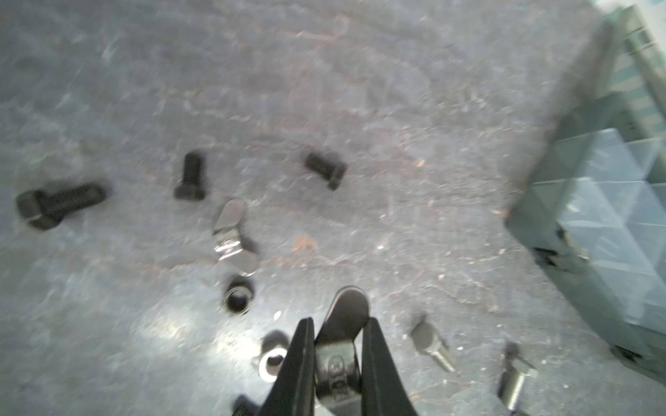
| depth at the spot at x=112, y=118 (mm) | 165 |
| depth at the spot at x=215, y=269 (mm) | 181 |
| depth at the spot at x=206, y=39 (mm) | 185 |
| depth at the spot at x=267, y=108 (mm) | 197 |
